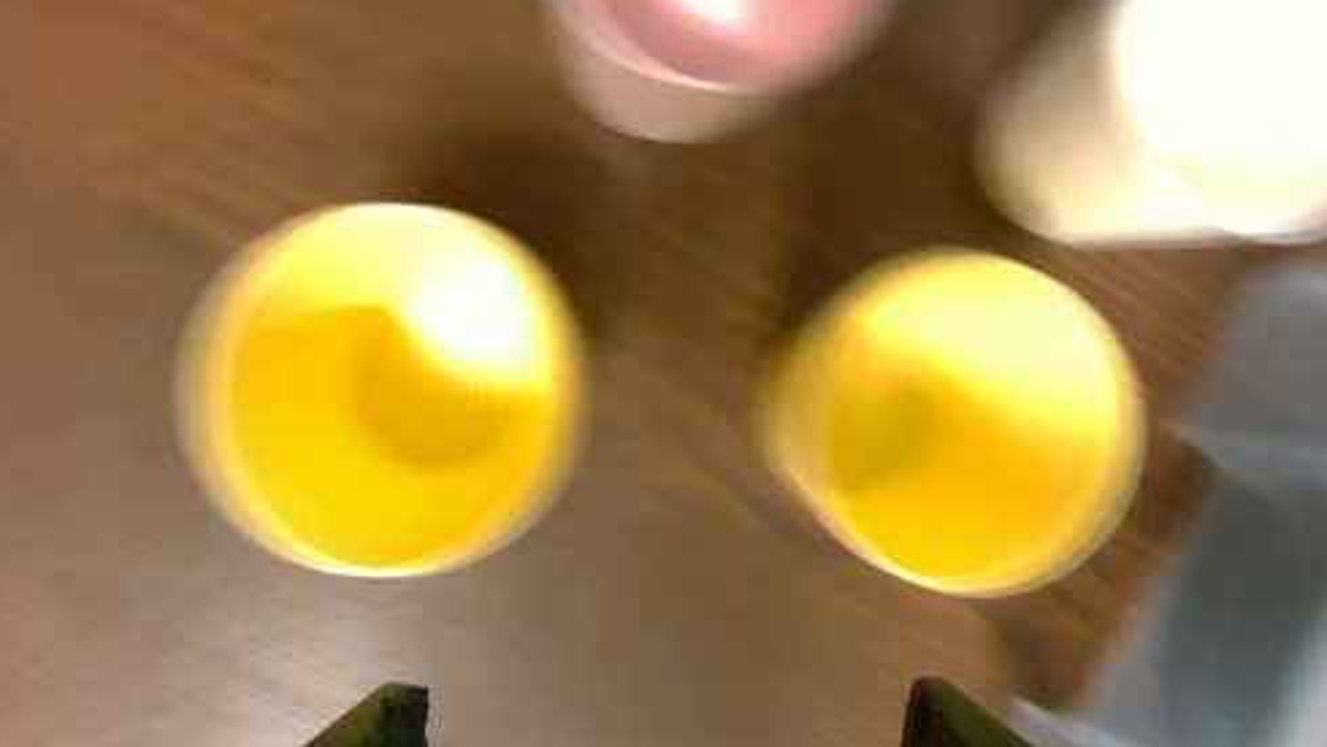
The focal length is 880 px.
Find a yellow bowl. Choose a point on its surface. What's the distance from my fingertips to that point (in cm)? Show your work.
Where the fingertips would meet: at (635, 726), depth: about 9.5 cm
Yellow bowl: at (377, 374), depth: about 26.1 cm
Forward = object depth - fingertip depth = 26.1 - 9.5 = 16.6 cm
Right of the fingertips: about -7.8 cm
Down from the fingertips: about -4.6 cm
Total distance = sqrt(forward^2 + right^2 + down^2) = sqrt(16.6^2 + (-7.8)^2 + (-4.6)^2) = 18.9 cm
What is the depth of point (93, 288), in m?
0.25
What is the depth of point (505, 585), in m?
0.27
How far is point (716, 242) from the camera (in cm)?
27.6
